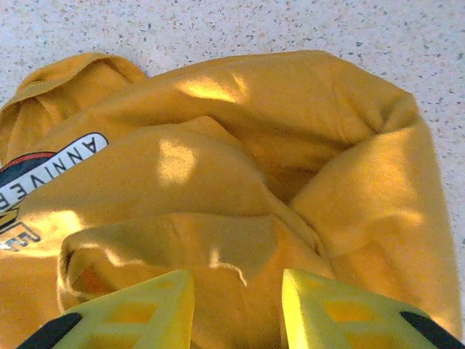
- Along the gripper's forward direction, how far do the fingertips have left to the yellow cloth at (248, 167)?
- I'd say 6.1 cm.
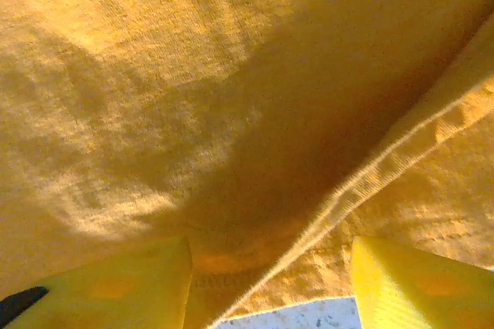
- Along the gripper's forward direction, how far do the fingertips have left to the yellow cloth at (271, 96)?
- I'd say 2.6 cm.
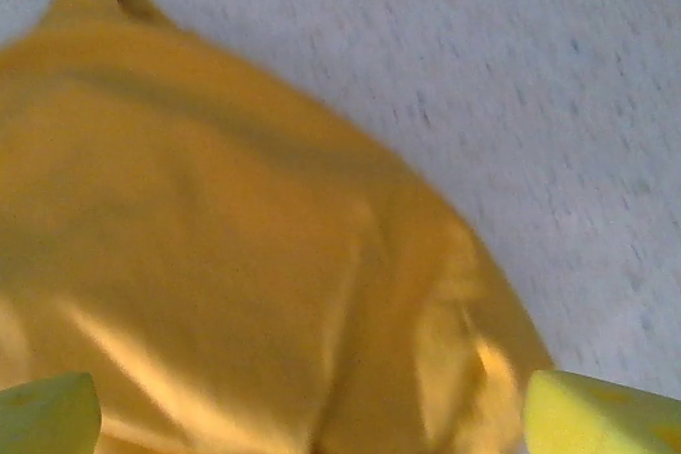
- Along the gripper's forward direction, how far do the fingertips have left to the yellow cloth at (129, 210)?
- I'd say 11.0 cm.
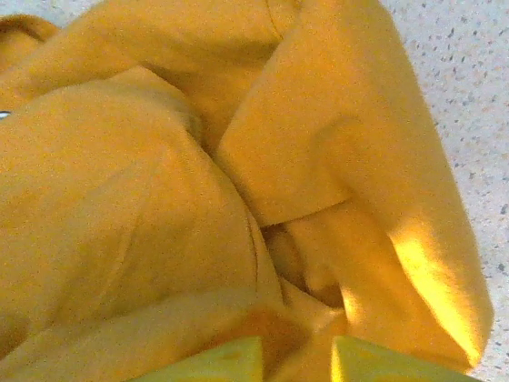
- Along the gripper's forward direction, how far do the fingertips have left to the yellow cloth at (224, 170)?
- I'd say 5.9 cm.
